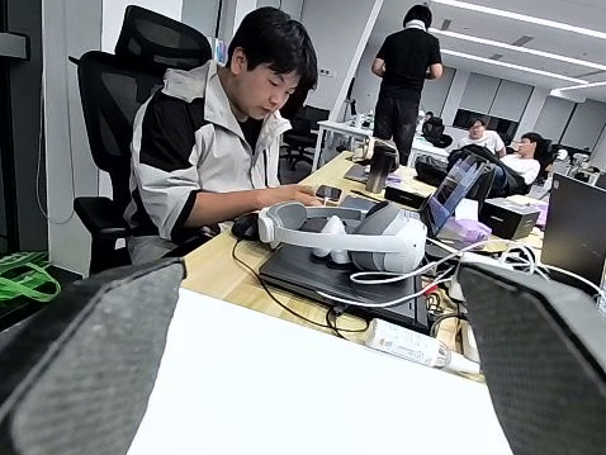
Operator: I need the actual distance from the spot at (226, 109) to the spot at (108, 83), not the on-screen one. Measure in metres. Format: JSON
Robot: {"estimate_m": 0.370}
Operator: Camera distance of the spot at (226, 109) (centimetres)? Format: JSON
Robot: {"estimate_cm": 100.8}
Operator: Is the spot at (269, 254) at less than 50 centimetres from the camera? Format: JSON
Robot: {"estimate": false}
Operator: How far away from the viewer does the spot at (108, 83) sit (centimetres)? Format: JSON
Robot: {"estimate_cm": 112.1}
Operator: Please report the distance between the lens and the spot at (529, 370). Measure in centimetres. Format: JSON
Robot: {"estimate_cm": 6.5}
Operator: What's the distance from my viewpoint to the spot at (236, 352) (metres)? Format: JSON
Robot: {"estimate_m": 0.411}
